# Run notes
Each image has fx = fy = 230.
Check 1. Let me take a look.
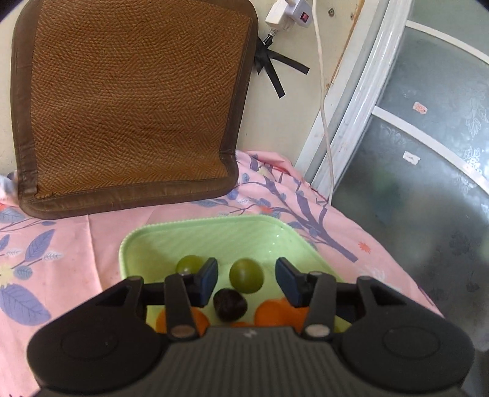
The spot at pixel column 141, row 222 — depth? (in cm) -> 24.2
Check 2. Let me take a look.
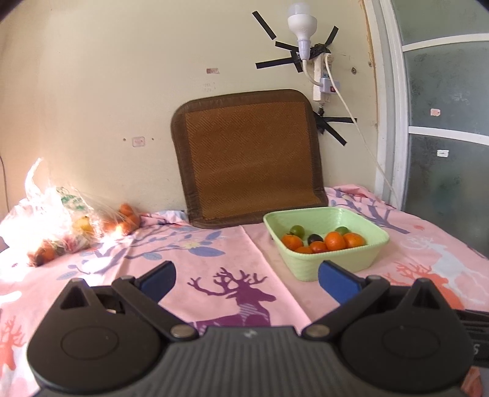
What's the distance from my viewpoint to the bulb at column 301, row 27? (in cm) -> 40.9
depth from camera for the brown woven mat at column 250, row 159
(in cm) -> 56.1
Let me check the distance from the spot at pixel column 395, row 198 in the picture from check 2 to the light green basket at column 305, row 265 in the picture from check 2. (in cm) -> 55.5
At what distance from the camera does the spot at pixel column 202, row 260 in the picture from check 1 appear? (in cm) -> 19.0
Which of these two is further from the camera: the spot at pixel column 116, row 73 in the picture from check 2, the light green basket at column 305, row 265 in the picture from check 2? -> spot at pixel column 116, row 73 in the picture from check 2
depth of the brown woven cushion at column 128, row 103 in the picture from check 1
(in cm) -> 25.0
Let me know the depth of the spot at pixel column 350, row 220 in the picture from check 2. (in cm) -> 38.5
